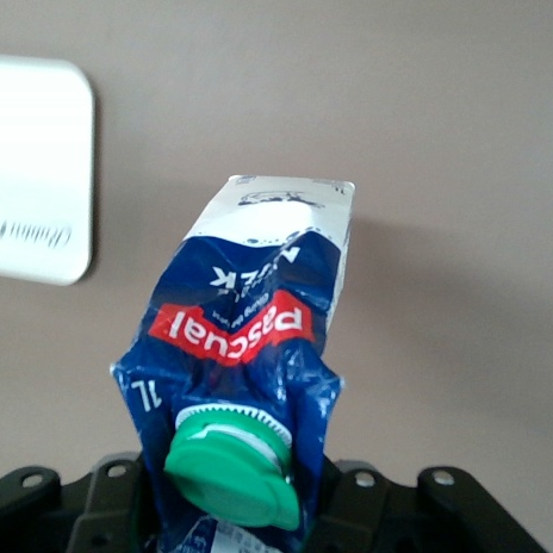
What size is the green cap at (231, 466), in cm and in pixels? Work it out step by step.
Physical span ≈ 3.0 cm
Opposite edges: (171, 449), (291, 484)
Apparent span = √((291 - 171)² + (484 - 449)²) = 125 px
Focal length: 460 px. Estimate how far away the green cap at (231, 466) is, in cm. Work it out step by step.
Distance from the camera = focal length × physical span / apparent span = 460 × 3.0 / 125 = 11.0 cm
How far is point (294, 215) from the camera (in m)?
0.188
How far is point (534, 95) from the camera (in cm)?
38.2
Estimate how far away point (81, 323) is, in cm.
51.8
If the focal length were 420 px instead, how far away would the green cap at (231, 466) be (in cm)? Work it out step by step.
Distance from the camera = focal length × physical span / apparent span = 420 × 3.0 / 125 = 10.1 cm
